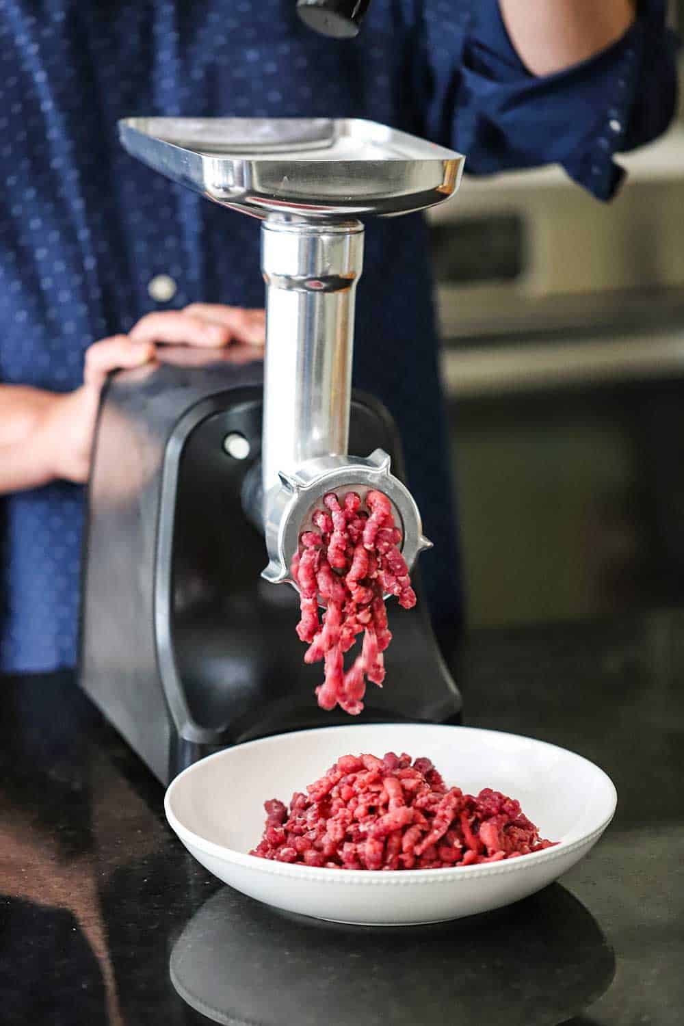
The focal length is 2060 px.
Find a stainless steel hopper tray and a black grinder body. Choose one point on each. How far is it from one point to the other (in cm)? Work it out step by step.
Stainless steel hopper tray: at (297, 164), depth ≈ 101.2 cm
Black grinder body: at (209, 583), depth ≈ 118.6 cm
Gap in the image plane ≈ 21.8 cm
Depth gap = 118.6 - 101.2 = 17.4 cm
Total distance = √(gap in the image plane² + depth gap²) = √(21.8² + 17.4²) = 27.9 cm
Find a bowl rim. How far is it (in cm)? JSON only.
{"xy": [379, 875], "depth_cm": 94.4}
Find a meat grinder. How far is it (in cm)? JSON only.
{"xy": [250, 457], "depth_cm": 118.7}
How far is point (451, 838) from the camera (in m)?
1.005
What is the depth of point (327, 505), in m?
1.062
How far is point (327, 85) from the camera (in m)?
1.542
